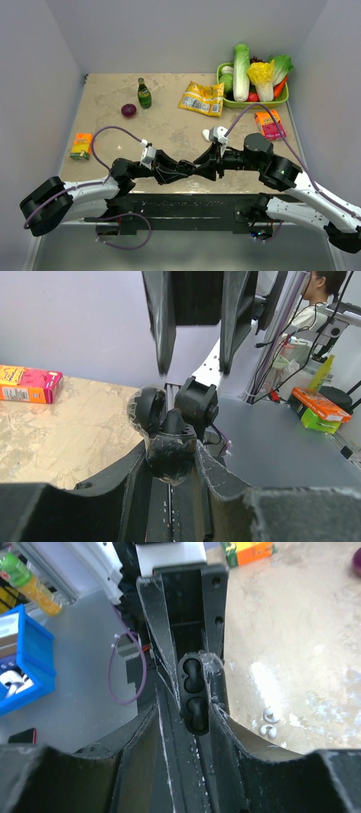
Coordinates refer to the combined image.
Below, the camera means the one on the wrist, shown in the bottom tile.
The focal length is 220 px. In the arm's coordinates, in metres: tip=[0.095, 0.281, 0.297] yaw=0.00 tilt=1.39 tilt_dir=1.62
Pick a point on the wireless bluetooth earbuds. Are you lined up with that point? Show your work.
Wireless bluetooth earbuds: at (269, 731)
Going straight down, the gripper lands at: (194, 723)
Error right in the image ≈ 0.080 m
Error up in the image ≈ 0.053 m, after correcting for the viewing angle (in raw pixels, the point is below the landing spot)
Image right, in the arm's axes = (cos(yaw), sin(yaw)) = (cos(0.00), sin(0.00)) = (1.000, 0.000)
Image up, in the arm's axes = (-sin(yaw), cos(yaw)) = (0.000, 1.000)
Move = error right × image right + error up × image up = 0.080 × (1.000, 0.000) + 0.053 × (0.000, 1.000) = (0.080, 0.053) m
New position = tip + move = (0.095, 0.281) + (0.080, 0.053) = (0.175, 0.334) m
Distance to move = √(0.080² + 0.053²) = 0.096 m
Lined up (within 0.02 m)? 0.096 ≥ 0.02, so no
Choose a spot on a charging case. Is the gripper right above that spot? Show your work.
Charging case: at (194, 694)
Going straight down, the gripper lands at: (194, 723)
Error right in the image ≈ 0.004 m
Error up in the image ≈ 0.019 m
Image right, in the arm's axes = (cos(yaw), sin(yaw)) = (cos(0.00), sin(0.00)) = (1.000, 0.000)
Image up, in the arm's axes = (-sin(yaw), cos(yaw)) = (0.000, 1.000)
Move = error right × image right + error up × image up = 0.004 × (1.000, 0.000) + 0.019 × (0.000, 1.000) = (0.004, 0.019) m
New position = tip + move = (0.095, 0.281) + (0.004, 0.019) = (0.099, 0.300) m
Distance to move = √(0.004² + 0.019²) = 0.019 m
Lined up (within 0.02 m)? 0.019 < 0.02, so yes
